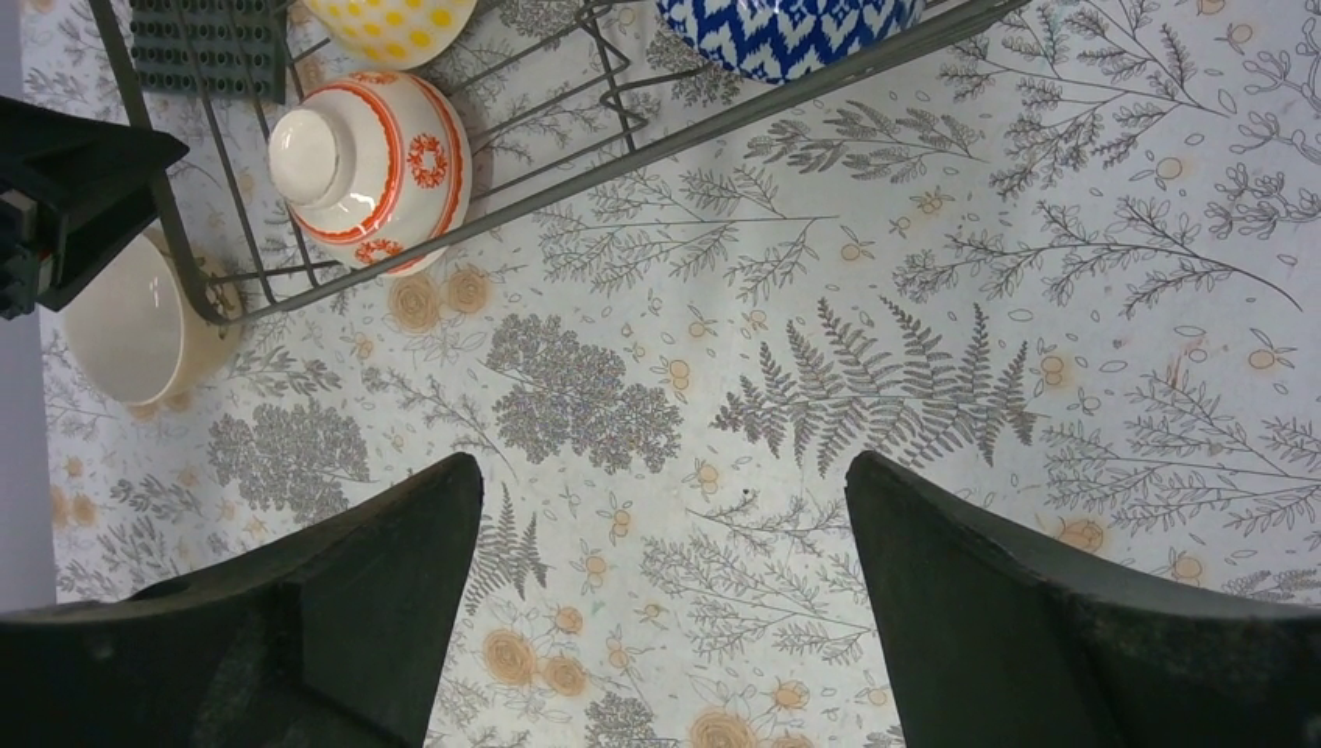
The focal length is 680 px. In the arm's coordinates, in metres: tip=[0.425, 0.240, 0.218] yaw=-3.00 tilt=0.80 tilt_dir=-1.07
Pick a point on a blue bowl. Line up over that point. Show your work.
Blue bowl: at (773, 39)
Going straight down, the gripper lands at: (808, 364)
Gap right in the image ≈ -0.002 m
Gap up in the image ≈ 0.128 m
Image right, in the arm's axes = (cos(yaw), sin(yaw)) = (cos(-3.00), sin(-3.00)) = (-0.990, -0.141)
Image up, in the arm's axes = (-sin(yaw), cos(yaw)) = (0.141, -0.990)
Move = gap right × image right + gap up × image up = -0.002 × (-0.990, -0.141) + 0.128 × (0.141, -0.990) = (0.020, -0.126) m
Goal = tip + move = (0.425, 0.240) + (0.020, -0.126) = (0.445, 0.114) m
Length of the move = √(0.020² + (-0.126)²) = 0.128 m
Lined up before the move (within 0.02 m)? 0.128 ≥ 0.02, so no
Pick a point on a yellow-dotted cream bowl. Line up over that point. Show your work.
Yellow-dotted cream bowl: at (391, 31)
Going straight down, the gripper lands at: (808, 364)
Gap right in the image ≈ -0.210 m
Gap up in the image ≈ 0.171 m
Image right, in the arm's axes = (cos(yaw), sin(yaw)) = (cos(-3.00), sin(-3.00)) = (-0.990, -0.141)
Image up, in the arm's axes = (-sin(yaw), cos(yaw)) = (0.141, -0.990)
Move = gap right × image right + gap up × image up = -0.210 × (-0.990, -0.141) + 0.171 × (0.141, -0.990) = (0.232, -0.140) m
Goal = tip + move = (0.425, 0.240) + (0.232, -0.140) = (0.657, 0.100) m
Length of the move = √(0.232² + (-0.140)²) = 0.271 m
Lined up before the move (within 0.02 m)? 0.271 ≥ 0.02, so no
